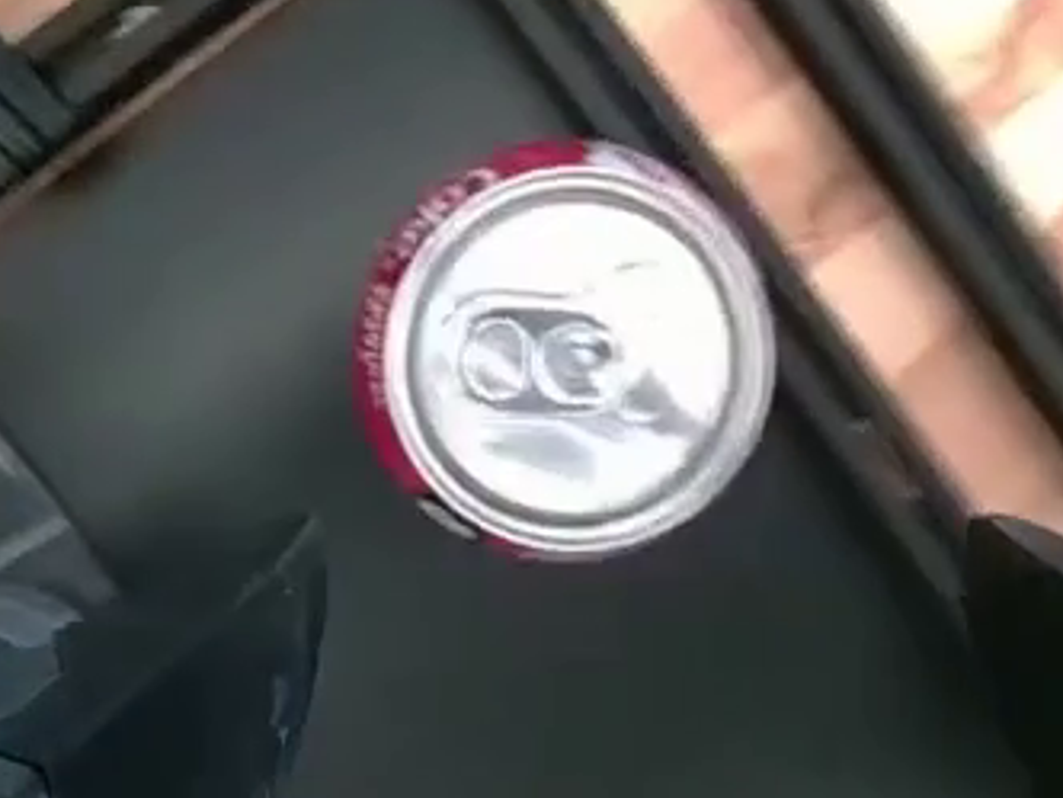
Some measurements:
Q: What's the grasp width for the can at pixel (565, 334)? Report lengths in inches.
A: 2.3
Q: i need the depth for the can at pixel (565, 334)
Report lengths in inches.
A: 5.6
